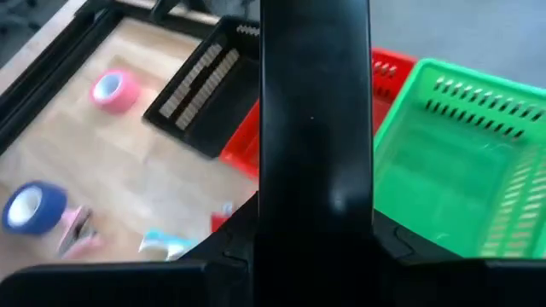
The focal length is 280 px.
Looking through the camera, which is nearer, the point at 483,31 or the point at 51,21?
the point at 483,31

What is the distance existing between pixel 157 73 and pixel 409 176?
344mm

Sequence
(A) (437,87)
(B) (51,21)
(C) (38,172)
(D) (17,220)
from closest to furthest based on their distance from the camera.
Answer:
(A) (437,87) → (D) (17,220) → (C) (38,172) → (B) (51,21)

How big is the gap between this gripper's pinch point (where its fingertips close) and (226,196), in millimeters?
186

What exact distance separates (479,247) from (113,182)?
1.220ft

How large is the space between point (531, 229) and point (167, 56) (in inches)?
17.17

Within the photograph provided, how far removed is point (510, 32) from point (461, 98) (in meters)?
0.124

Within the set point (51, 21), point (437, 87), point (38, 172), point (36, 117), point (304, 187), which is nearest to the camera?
point (304, 187)

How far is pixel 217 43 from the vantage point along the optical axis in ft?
1.039

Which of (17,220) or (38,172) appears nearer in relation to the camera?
(17,220)

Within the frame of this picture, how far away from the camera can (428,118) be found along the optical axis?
25.4 cm

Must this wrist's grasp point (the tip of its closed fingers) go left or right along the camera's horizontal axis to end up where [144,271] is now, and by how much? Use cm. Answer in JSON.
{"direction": "left", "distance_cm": 2.8}

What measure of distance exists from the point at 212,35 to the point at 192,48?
0.305 feet

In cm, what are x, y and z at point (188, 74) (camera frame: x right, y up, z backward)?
(-9.7, 8.6, -29.9)

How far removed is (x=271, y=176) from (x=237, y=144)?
0.176 meters

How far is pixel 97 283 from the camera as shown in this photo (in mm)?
36

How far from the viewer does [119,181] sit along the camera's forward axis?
1.075 ft

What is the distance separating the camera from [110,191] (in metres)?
0.325

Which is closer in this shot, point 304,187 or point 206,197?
point 304,187

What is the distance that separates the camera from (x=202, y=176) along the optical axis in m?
0.300

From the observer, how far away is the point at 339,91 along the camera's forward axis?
0.066 meters

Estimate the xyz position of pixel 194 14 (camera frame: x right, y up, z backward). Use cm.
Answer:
(-12.1, 20.3, -40.1)

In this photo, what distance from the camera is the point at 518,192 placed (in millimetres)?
215

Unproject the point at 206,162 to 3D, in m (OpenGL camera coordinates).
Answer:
(-0.078, -0.010, -0.305)

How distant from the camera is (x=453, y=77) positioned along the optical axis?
0.704 feet

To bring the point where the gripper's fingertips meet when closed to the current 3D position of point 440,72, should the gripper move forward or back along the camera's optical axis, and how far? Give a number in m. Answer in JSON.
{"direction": "forward", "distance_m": 0.107}

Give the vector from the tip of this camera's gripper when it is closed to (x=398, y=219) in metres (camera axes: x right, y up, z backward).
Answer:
(0.090, -0.036, -0.121)
